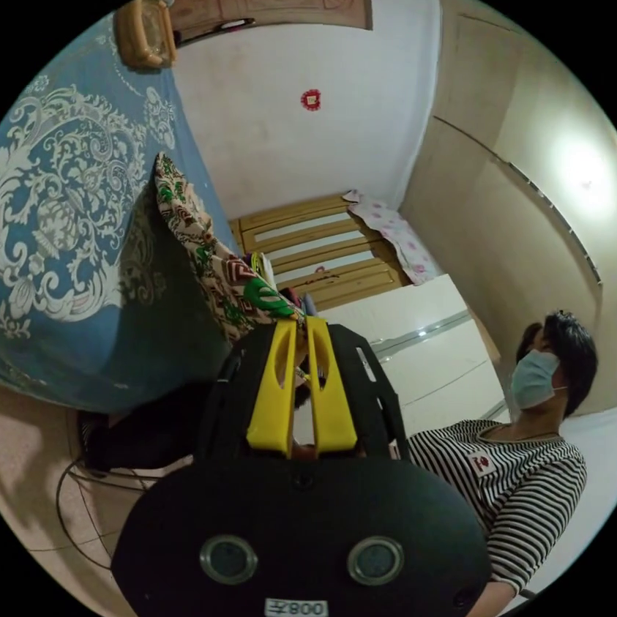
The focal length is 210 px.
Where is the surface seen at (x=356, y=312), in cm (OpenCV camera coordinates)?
(69.6, 5.8, 295.7)

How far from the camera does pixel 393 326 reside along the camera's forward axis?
9.250ft

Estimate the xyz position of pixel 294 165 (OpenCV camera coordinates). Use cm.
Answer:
(-23.5, -268.2, 332.3)

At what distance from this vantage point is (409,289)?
9.994 feet

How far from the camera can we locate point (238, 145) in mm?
2700

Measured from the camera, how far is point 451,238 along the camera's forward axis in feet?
11.635

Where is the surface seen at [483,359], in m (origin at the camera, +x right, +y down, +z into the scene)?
(2.753, 0.726, 2.463)

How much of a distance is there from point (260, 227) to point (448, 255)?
3.979 metres

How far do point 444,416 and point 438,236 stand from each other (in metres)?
3.628

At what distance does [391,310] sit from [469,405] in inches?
72.95

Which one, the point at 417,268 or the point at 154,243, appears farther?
the point at 417,268

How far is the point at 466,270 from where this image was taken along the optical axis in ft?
11.095

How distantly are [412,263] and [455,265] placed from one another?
4.785 ft

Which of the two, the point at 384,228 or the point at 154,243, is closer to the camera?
the point at 154,243

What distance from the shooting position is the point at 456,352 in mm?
2557

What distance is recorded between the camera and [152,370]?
0.398 m

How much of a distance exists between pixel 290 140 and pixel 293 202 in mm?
1367

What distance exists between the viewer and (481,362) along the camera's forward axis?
2442 millimetres

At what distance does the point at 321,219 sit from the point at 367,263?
1.349 m

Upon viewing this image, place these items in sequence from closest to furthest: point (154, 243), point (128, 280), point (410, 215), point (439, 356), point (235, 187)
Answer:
1. point (128, 280)
2. point (154, 243)
3. point (439, 356)
4. point (235, 187)
5. point (410, 215)

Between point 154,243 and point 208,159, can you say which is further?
point 208,159

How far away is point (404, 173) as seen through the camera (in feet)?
12.878

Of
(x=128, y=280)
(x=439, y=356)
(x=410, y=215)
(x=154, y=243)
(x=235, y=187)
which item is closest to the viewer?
(x=128, y=280)
